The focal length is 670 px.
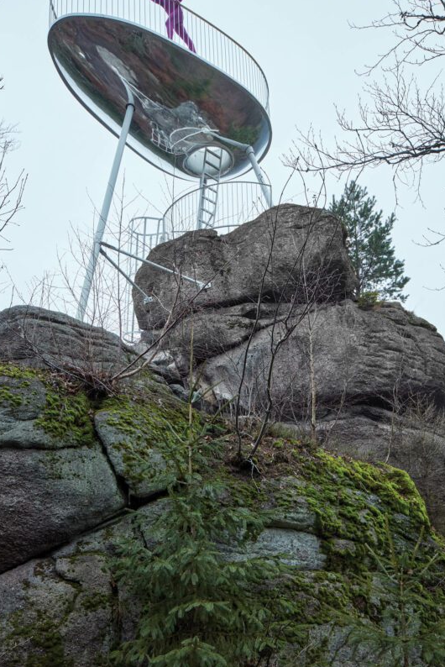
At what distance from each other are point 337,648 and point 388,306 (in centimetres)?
820

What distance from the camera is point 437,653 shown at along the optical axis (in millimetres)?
4251

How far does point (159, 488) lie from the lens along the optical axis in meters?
5.69

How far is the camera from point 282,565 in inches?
209

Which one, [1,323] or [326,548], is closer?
[326,548]

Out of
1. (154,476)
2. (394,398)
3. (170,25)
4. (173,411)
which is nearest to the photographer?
(154,476)

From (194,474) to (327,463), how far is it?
2598mm

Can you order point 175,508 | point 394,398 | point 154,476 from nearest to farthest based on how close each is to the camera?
1. point 175,508
2. point 154,476
3. point 394,398

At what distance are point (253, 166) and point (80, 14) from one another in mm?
5140

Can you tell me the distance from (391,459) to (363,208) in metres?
16.2

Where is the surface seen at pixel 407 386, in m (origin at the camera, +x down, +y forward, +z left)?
(0.90, 11.52, -3.14)

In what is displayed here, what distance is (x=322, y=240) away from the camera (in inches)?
481

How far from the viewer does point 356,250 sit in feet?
75.8

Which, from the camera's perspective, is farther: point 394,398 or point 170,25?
point 170,25

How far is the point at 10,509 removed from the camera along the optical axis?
17.4 ft

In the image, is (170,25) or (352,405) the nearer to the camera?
(352,405)

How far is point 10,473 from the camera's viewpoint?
5448 millimetres

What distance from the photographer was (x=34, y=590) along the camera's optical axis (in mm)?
5163

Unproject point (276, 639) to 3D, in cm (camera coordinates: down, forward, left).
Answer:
(229, 513, -40)

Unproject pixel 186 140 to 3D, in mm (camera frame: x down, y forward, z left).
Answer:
(-4595, 15678, 848)

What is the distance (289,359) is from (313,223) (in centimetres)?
480

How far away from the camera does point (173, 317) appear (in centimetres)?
716

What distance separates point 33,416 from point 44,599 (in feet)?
5.05
